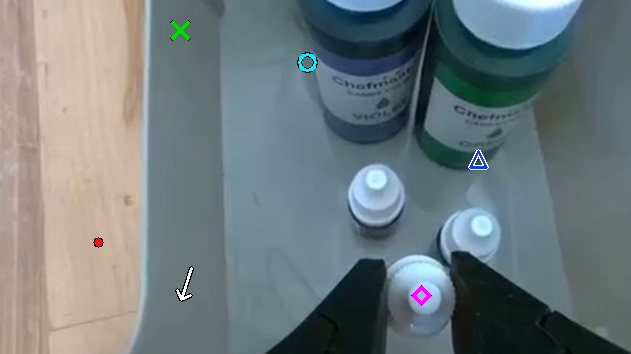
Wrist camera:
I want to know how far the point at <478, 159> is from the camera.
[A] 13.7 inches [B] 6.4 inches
[B] 6.4 inches
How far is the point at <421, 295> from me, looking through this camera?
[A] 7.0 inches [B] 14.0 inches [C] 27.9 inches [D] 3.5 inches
[D] 3.5 inches
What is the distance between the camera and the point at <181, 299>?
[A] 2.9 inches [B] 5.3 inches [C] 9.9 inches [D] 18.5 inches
[B] 5.3 inches
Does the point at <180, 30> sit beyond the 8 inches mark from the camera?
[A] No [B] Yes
[A] No
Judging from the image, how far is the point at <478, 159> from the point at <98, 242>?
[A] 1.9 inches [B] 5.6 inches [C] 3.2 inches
[B] 5.6 inches
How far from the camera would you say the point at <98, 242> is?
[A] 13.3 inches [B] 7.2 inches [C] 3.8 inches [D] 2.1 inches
[B] 7.2 inches
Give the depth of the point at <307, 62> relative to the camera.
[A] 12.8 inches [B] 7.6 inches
[B] 7.6 inches
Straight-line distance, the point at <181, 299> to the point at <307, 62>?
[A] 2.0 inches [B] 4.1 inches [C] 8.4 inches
[B] 4.1 inches
